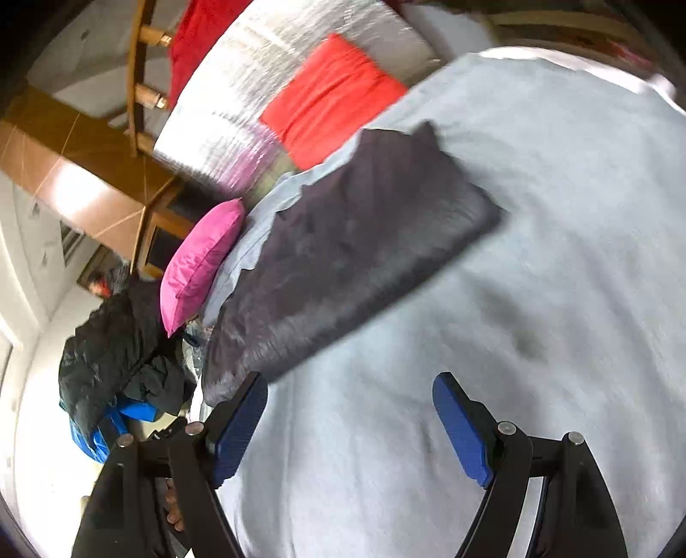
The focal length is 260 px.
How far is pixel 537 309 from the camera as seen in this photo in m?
0.13

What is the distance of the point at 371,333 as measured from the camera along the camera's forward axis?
0.22 metres

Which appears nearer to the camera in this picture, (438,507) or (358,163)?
(438,507)

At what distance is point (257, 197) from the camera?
3.321ft

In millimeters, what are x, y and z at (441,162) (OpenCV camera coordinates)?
(81, -118, 199)

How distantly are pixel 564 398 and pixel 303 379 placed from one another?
232 millimetres

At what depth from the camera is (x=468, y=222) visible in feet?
0.56

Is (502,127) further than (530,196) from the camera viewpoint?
Yes

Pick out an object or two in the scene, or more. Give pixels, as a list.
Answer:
- garment [343,257]

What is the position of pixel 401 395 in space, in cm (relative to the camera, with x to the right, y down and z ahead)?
(3.7, 6.9, 17.6)

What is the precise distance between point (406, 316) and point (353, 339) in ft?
0.18

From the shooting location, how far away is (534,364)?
0.12 m

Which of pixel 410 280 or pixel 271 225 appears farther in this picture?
pixel 271 225

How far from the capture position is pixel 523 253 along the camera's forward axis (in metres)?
0.15

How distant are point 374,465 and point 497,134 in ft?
1.07

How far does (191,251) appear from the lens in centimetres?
58.8

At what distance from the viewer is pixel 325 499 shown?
172 mm

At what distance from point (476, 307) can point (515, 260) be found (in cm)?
4.3
